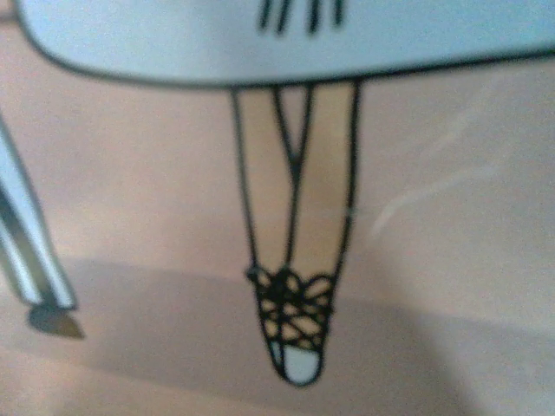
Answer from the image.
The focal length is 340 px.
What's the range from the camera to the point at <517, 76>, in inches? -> around 3.3in
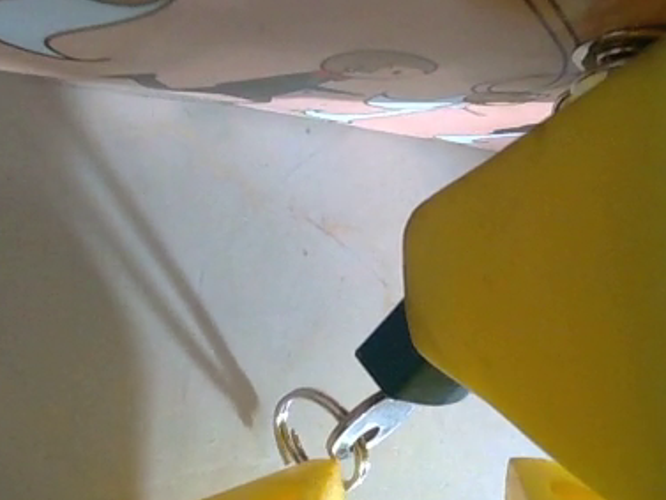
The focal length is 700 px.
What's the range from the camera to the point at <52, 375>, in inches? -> around 3.2in
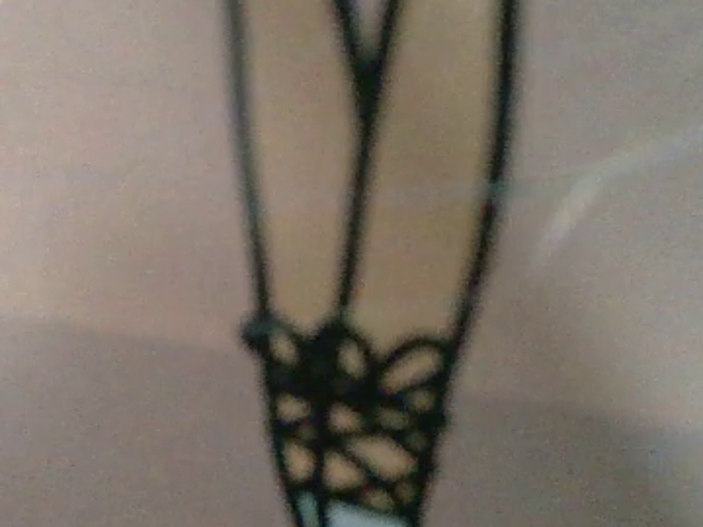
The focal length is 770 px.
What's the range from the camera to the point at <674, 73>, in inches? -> around 3.8in
